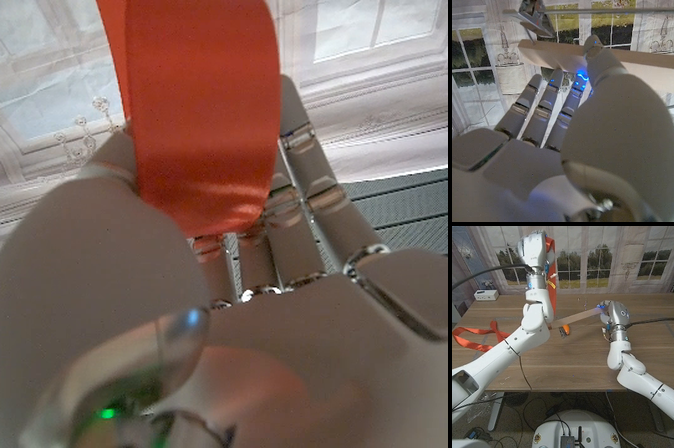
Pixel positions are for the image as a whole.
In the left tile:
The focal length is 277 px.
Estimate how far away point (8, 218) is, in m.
0.656
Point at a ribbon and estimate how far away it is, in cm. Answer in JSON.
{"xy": [198, 113], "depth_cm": 7.4}
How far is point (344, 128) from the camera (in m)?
0.529
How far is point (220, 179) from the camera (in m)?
0.081
